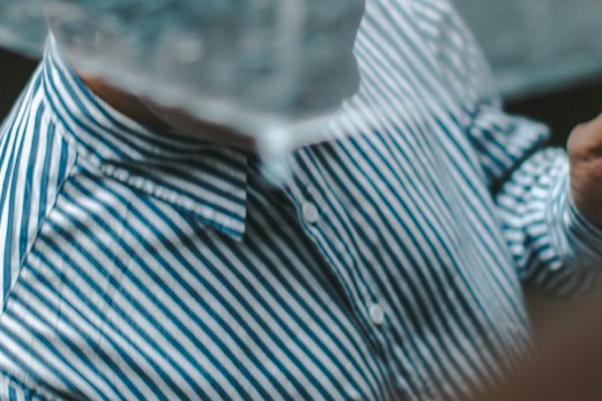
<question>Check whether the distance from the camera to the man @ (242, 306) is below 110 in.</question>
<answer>Yes</answer>
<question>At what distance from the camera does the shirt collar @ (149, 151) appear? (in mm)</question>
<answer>The depth is 1176 mm.</answer>
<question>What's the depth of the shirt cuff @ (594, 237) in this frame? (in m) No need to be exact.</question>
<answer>Around 1.36 m.</answer>
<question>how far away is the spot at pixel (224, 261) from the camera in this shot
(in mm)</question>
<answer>Roughly 1192 mm.</answer>
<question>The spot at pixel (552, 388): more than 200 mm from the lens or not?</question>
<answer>Yes</answer>
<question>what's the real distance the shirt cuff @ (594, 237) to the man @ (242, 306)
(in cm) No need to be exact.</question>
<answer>32 cm or so.</answer>
